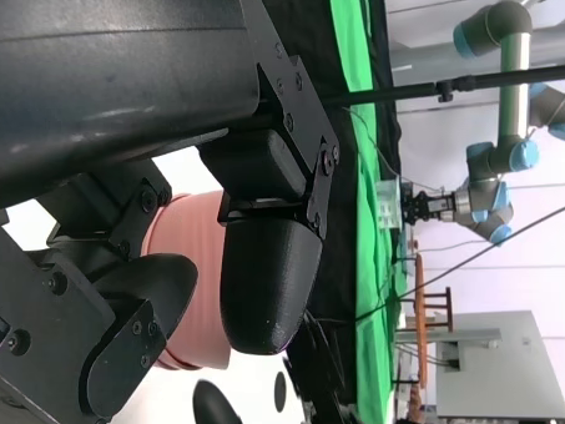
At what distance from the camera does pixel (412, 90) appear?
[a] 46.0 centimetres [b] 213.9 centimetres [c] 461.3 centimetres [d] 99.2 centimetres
d
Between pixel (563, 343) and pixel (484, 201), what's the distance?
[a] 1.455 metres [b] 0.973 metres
a
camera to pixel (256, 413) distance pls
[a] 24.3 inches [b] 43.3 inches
a
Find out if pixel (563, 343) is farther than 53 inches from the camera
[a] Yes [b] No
a
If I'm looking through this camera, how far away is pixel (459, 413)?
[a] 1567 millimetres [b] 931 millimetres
a
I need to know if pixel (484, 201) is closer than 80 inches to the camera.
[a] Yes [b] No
a
